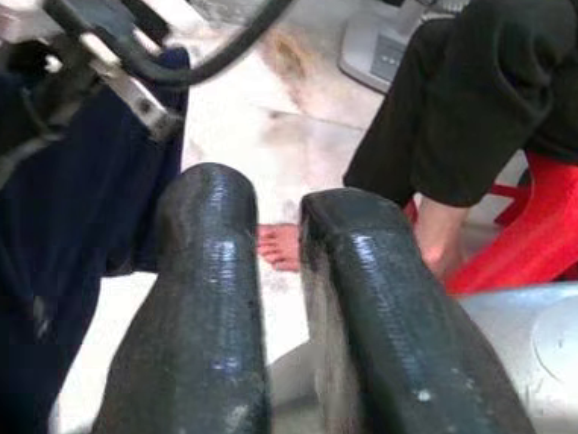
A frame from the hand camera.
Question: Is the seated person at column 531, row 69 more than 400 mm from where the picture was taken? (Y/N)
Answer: Y

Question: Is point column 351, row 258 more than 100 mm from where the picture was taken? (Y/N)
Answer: N

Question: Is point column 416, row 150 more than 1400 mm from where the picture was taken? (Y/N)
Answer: N

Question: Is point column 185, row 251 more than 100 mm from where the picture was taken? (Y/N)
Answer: N

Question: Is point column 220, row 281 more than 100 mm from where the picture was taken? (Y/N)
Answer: N

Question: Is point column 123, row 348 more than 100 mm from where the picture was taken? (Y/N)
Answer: N

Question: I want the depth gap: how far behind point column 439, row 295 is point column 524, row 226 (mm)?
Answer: about 767 mm

